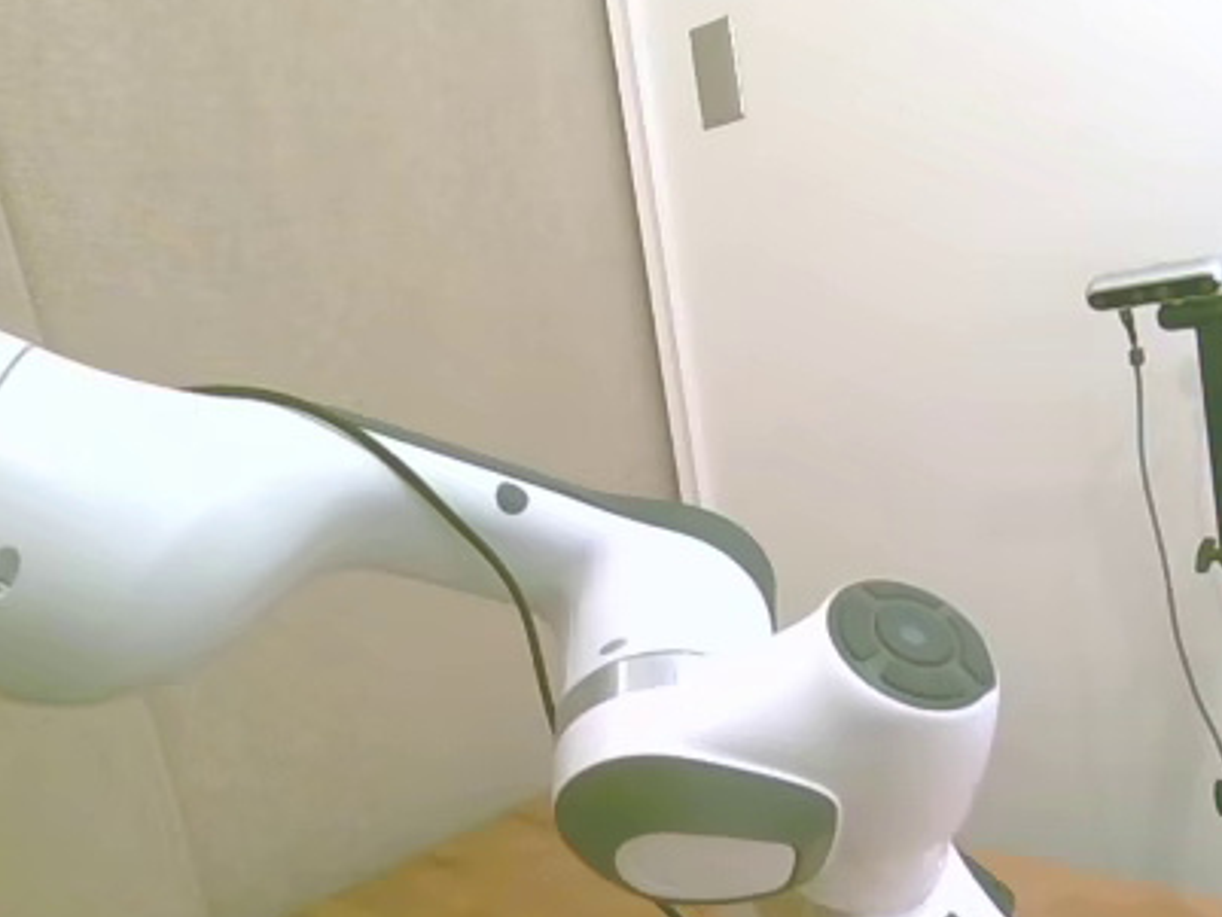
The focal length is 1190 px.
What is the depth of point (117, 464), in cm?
35.2
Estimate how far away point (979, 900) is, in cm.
55.0
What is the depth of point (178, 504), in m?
0.362
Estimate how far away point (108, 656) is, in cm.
35.9
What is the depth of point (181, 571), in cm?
36.2
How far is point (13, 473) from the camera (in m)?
0.334
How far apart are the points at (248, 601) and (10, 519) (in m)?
0.076
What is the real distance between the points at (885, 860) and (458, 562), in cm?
21.8
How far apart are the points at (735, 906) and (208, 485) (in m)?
0.353
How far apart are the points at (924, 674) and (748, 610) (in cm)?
10.0
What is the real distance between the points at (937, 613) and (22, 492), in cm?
30.6
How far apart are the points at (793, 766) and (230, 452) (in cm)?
22.4
